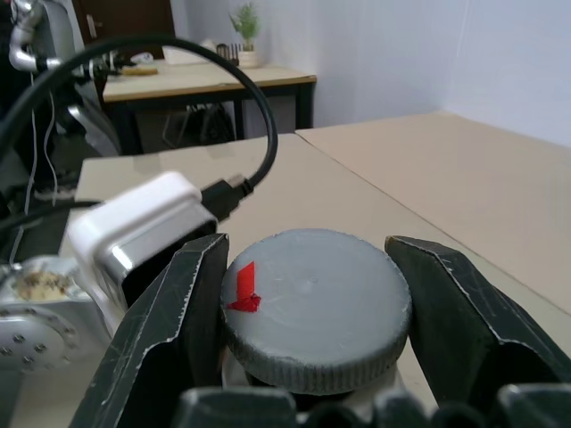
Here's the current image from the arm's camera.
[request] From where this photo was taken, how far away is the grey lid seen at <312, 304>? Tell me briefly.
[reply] Looking through the camera, the grey lid seen at <312, 304> is about 0.08 m away.
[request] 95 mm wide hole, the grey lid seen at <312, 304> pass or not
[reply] yes
